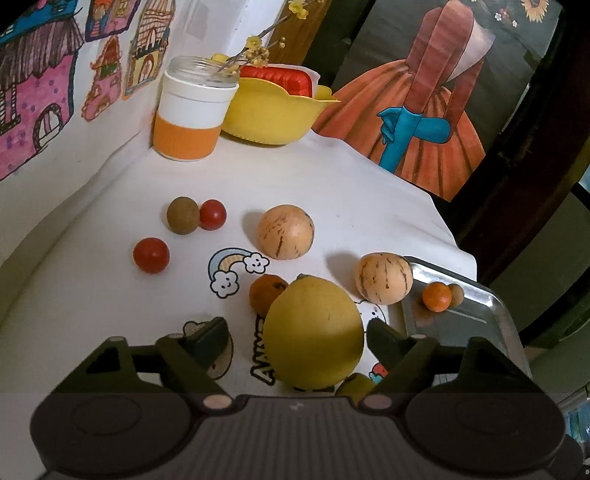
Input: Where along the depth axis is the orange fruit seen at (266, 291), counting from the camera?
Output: Estimated at 17.2 centimetres.
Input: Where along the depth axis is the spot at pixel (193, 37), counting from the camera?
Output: Estimated at 23.4 centimetres.
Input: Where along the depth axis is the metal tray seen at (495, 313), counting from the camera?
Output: Estimated at 29.5 centimetres.
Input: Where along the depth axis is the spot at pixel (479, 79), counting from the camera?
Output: Estimated at 57.3 centimetres.
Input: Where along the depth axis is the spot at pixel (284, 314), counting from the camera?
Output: Estimated at 13.3 centimetres.
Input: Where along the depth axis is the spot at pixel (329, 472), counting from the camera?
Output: Estimated at 3.6 centimetres.
